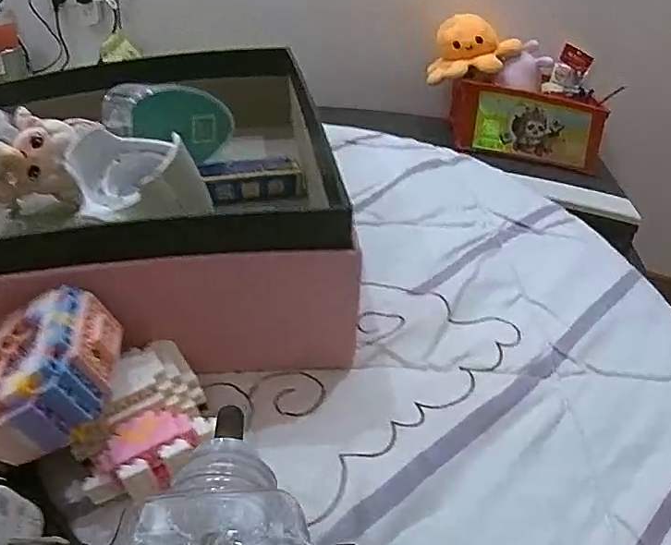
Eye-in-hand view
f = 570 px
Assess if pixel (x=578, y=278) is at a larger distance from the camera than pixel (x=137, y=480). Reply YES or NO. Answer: YES
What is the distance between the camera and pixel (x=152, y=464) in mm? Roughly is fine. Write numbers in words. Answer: one hundred thirty-four millimetres
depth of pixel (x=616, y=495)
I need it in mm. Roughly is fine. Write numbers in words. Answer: one hundred fifty-five millimetres
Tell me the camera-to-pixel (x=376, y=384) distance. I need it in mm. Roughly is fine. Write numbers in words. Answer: one hundred eighty-eight millimetres
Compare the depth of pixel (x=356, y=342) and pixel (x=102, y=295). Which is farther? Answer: pixel (x=356, y=342)
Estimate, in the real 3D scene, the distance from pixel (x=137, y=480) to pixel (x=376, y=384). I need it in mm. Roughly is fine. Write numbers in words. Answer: eighty-seven millimetres
